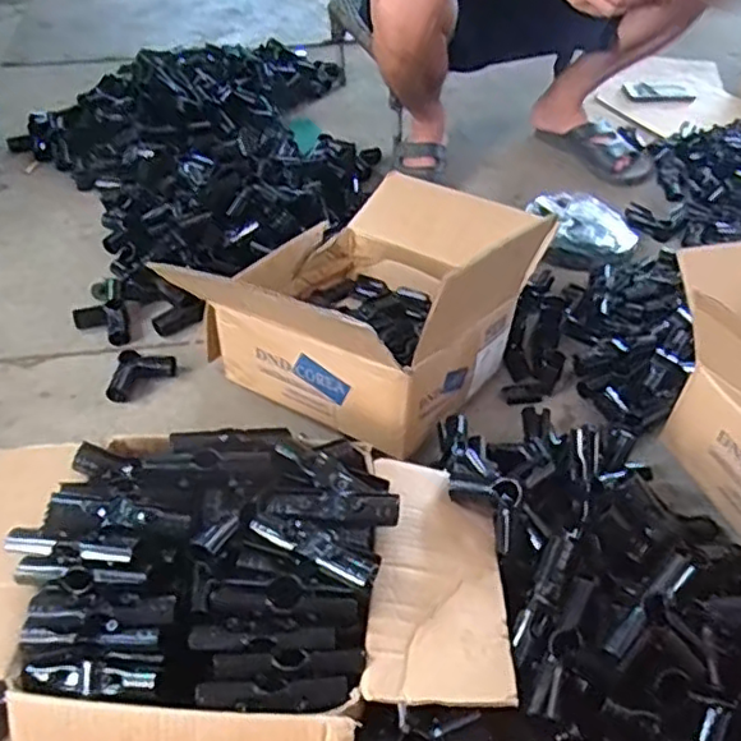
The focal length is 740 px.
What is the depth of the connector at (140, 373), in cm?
107.6
